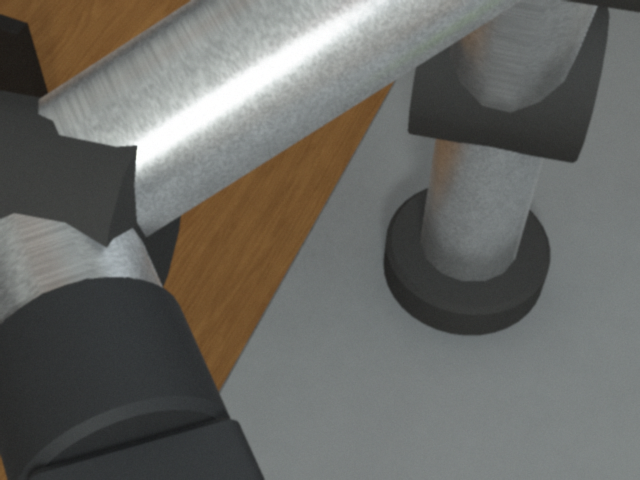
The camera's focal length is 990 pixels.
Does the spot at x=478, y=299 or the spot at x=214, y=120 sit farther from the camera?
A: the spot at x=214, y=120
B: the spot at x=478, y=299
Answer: B
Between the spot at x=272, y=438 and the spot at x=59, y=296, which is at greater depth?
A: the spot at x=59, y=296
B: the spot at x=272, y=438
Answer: B
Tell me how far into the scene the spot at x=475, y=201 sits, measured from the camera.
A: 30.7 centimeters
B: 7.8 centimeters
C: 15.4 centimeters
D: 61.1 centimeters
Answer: D
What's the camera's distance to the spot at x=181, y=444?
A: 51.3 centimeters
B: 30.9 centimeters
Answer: B
